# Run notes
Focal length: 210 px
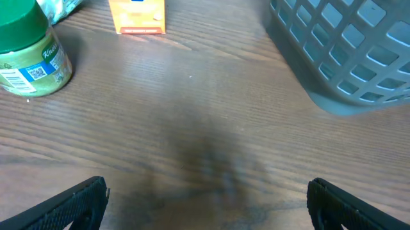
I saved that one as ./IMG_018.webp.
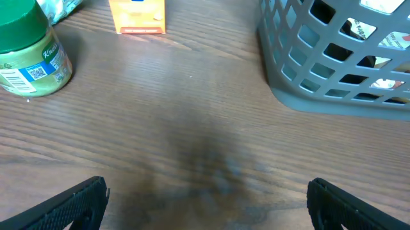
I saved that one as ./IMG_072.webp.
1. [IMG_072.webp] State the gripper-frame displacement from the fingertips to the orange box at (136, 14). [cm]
Left: 9.1 centimeters, up: 7.1 centimeters, forward: 22.9 centimeters
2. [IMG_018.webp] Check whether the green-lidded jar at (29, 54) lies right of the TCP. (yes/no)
No
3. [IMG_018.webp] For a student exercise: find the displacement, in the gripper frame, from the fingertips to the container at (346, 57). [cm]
Right: 13.3 centimeters, up: 3.6 centimeters, forward: 12.8 centimeters
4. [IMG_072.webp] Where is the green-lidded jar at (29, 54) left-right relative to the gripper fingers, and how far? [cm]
Left: 15.5 centimeters
